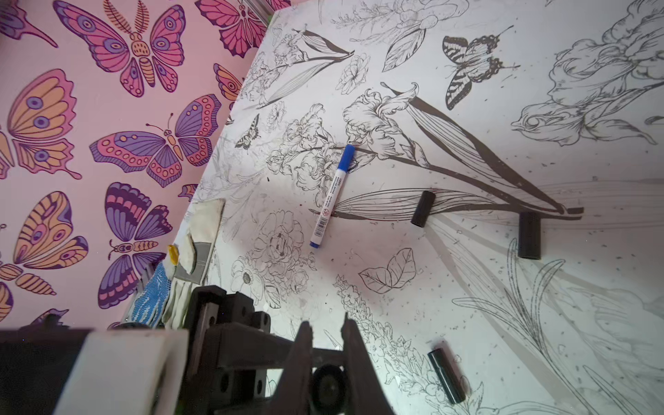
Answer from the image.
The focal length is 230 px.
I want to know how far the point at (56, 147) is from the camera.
about 18.4 inches
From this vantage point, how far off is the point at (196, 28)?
about 21.9 inches
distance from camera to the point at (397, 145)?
about 11.2 inches
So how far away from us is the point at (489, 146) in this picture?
about 8.9 inches
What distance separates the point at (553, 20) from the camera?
about 8.7 inches
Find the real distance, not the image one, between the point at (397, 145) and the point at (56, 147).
about 25.7 inches
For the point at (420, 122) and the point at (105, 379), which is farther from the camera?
the point at (420, 122)
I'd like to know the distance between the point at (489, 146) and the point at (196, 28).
about 26.1 inches
